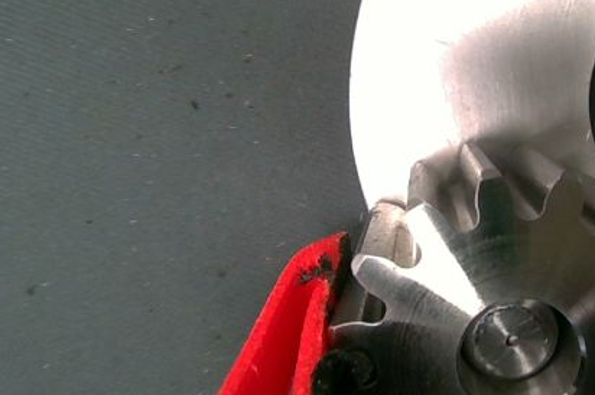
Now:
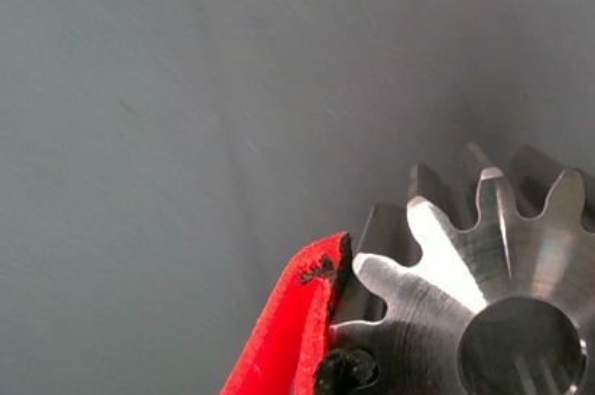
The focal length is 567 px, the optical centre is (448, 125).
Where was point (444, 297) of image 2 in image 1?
moved
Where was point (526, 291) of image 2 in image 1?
moved
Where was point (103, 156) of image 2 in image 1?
out of view
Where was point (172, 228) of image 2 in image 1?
out of view
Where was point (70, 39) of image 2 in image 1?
out of view
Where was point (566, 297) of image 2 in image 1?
moved
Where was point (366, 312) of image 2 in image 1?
on the gripper
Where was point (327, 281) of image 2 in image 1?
on the gripper
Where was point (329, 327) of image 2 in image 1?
on the gripper
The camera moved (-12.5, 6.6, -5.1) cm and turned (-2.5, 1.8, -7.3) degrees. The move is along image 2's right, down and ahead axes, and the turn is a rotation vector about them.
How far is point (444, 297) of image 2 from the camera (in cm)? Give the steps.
Match in image 1: it moved, so can't triangulate
Estimated depth: about 7.2 cm
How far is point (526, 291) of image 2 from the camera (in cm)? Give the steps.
Match in image 1: it moved, so can't triangulate
Estimated depth: about 7.1 cm
